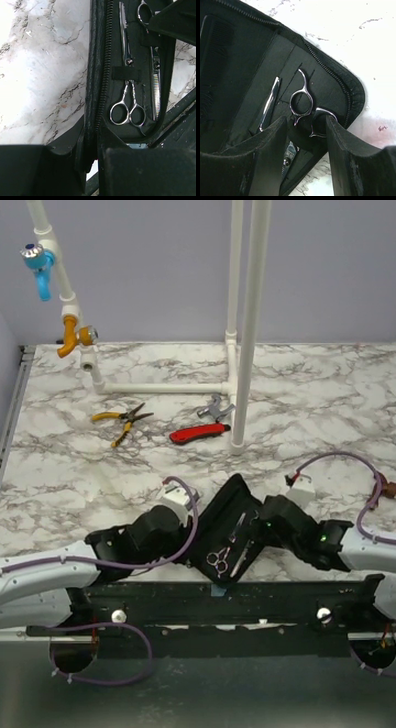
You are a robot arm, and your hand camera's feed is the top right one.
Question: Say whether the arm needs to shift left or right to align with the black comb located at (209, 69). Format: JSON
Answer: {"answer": "left"}

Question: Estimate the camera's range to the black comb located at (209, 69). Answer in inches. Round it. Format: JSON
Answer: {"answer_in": 6}

